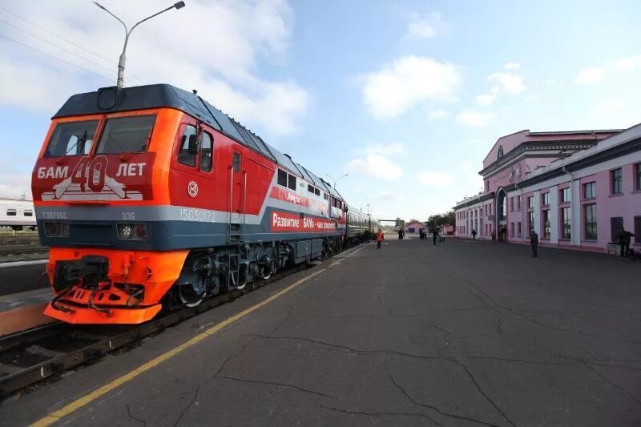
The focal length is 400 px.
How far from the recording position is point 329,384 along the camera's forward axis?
4152 millimetres

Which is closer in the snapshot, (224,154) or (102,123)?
(102,123)

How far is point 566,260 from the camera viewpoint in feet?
64.9

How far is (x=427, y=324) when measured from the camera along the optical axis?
22.0 ft

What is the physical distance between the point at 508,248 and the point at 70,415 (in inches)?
1321

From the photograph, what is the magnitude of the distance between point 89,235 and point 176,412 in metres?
3.58

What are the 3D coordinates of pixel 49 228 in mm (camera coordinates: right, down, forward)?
(-4207, 236, 6273)

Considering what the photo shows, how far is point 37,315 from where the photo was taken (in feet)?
21.1

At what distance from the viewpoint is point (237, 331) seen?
624cm

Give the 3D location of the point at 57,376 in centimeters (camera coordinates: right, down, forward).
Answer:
(-287, 178, 441)

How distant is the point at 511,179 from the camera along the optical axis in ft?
157

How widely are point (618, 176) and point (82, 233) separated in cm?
2972

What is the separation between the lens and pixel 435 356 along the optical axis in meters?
5.09

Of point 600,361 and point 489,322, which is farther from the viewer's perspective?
point 489,322

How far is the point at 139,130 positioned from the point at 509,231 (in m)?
49.5

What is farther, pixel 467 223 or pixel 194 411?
pixel 467 223

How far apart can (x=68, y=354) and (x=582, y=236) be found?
33.4 metres

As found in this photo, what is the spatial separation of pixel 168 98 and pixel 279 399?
469cm

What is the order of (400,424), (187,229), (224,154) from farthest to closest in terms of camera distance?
(224,154) → (187,229) → (400,424)

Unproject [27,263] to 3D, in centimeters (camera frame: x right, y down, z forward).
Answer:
(-1049, 181, 1449)

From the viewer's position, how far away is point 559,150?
4312cm

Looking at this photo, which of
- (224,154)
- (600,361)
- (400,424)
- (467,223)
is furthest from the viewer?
(467,223)

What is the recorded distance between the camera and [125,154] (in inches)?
231
